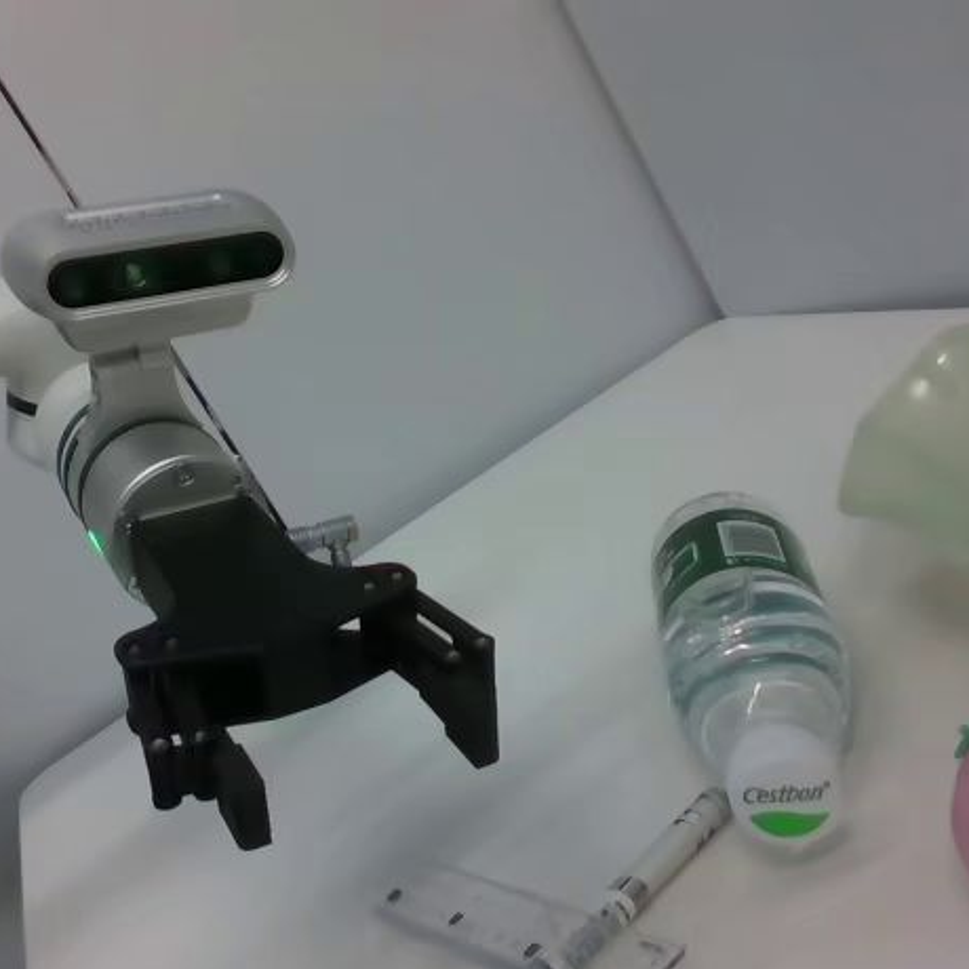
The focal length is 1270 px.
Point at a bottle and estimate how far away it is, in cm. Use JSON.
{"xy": [750, 643], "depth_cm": 41.1}
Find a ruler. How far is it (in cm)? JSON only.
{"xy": [519, 936], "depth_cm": 40.7}
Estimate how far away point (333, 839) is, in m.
0.544
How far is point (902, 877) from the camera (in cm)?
35.5
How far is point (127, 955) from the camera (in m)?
0.550
